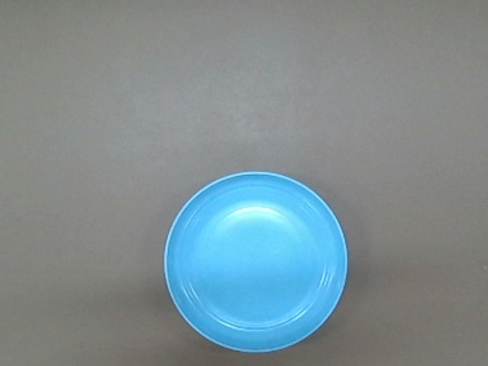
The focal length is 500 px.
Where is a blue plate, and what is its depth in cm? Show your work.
Position in the image: (254, 247)
Edges: (164, 261), (346, 261)
Size in pixels = 346 − 164 = 182 px
True size ≈ 19.9 cm
Distance from the camera = focal length × true size / size in pixels = 500 × 19.9 / 182 = 54.7 cm
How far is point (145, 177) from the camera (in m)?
0.553
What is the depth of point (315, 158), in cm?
55.3
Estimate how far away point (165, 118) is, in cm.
54.5
